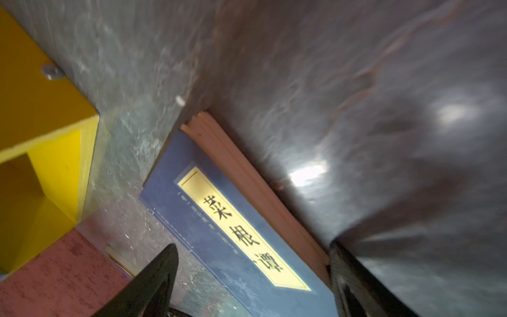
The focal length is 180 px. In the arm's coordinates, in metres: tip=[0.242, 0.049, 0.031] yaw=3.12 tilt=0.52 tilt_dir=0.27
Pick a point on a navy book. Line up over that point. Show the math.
Navy book: at (219, 247)
Spot straight below the gripper: (254, 243)
Error right in the image ≈ -0.026 m
Error up in the image ≈ -0.022 m
Image right, in the arm's axes = (cos(yaw), sin(yaw)) = (cos(3.12), sin(3.12)) = (-1.000, 0.022)
Image up, in the arm's axes = (-sin(yaw), cos(yaw)) = (-0.022, -1.000)
Move = error right * image right + error up * image up = -0.026 * (-1.000, 0.022) + (-0.022) * (-0.022, -1.000) = (0.026, 0.021) m
New position = tip + move = (0.242, 0.049) + (0.026, 0.021) = (0.268, 0.070) m
Distance to move = sqrt(0.026^2 + 0.021^2) = 0.033 m
Already lined up (within 0.02 m)? 0.033 >= 0.02, so no
